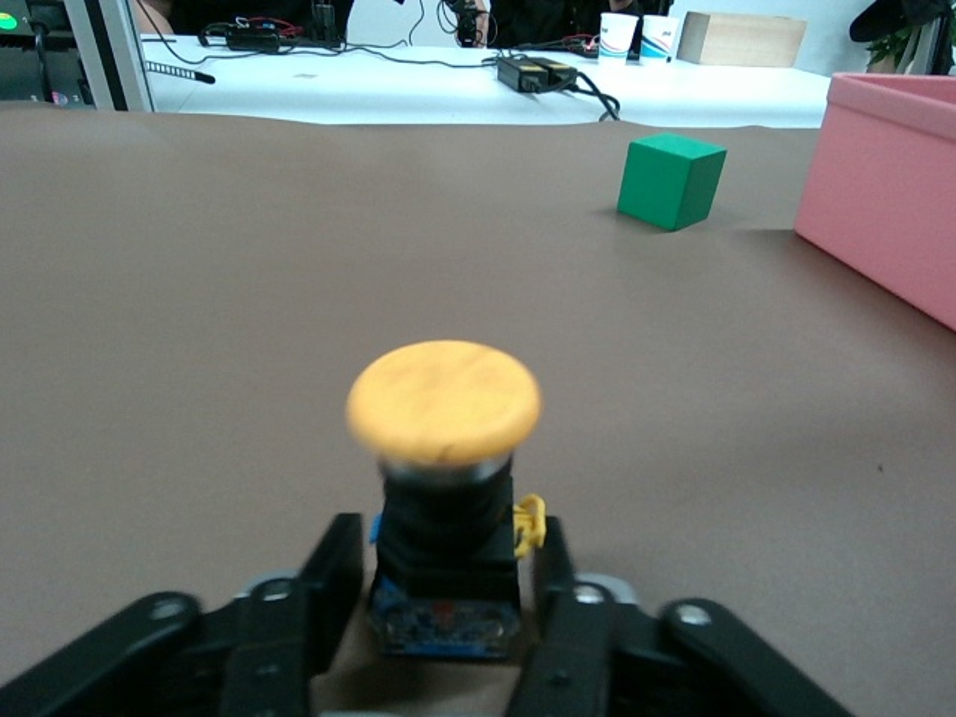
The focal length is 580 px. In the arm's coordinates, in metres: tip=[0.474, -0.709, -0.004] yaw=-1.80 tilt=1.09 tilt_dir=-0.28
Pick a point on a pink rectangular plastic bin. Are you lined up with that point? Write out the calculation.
Pink rectangular plastic bin: at (877, 205)
Spot straight below the gripper: (446, 583)
Offset right in the image ≈ 0.237 m
Offset up in the image ≈ 0.224 m
Image right, in the arm's axes = (cos(yaw), sin(yaw)) = (cos(-1.80), sin(-1.80)) = (-0.227, -0.974)
Image up, in the arm's axes = (-sin(yaw), cos(yaw)) = (0.974, -0.227)
Move = offset right · image right + offset up · image up = 0.237 · (-0.227, -0.974) + 0.224 · (0.974, -0.227) = (0.164, -0.282) m
Target = tip + move = (0.474, -0.709) + (0.164, -0.282) = (0.638, -0.991) m
Length of the move = √(0.164² + (-0.282)²) = 0.326 m
Lined up (within 0.02 m)? 0.326 ≥ 0.02, so no
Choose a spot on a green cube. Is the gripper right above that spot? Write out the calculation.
Green cube: at (672, 171)
Spot straight below the gripper: (446, 583)
Offset right in the image ≈ 0.132 m
Offset up in the image ≈ 0.277 m
Image right, in the arm's axes = (cos(yaw), sin(yaw)) = (cos(-1.80), sin(-1.80)) = (-0.227, -0.974)
Image up, in the arm's axes = (-sin(yaw), cos(yaw)) = (0.974, -0.227)
Move = offset right · image right + offset up · image up = 0.132 · (-0.227, -0.974) + 0.277 · (0.974, -0.227) = (0.240, -0.191) m
Target = tip + move = (0.474, -0.709) + (0.240, -0.191) = (0.714, -0.900) m
Length of the move = √(0.240² + (-0.191)²) = 0.307 m
Lined up (within 0.02 m)? 0.307 ≥ 0.02, so no
